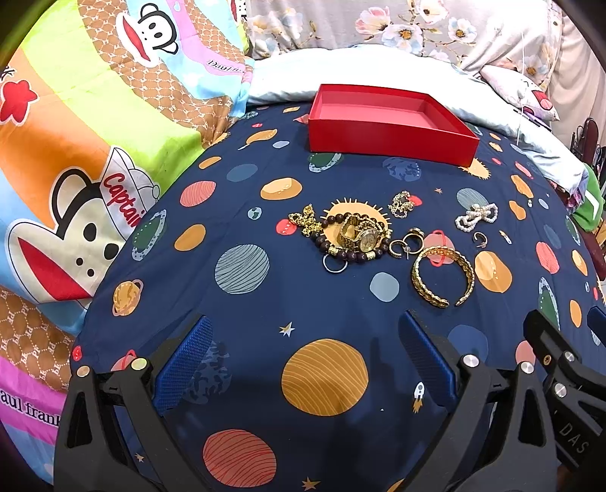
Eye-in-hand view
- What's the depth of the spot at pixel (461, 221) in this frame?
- 20.7 centimeters
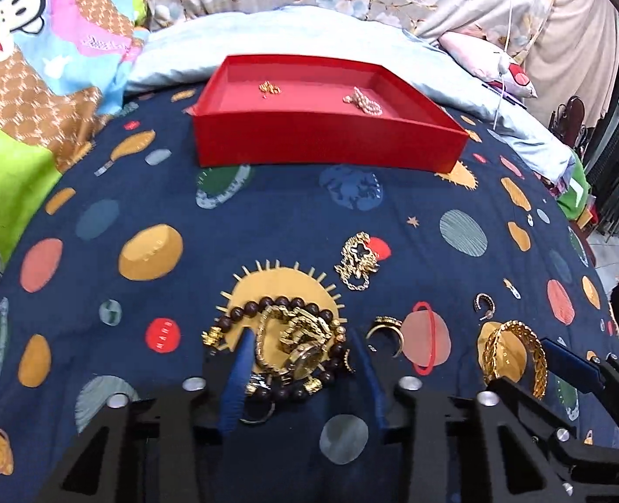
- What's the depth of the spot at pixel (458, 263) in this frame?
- 17.5 centimeters
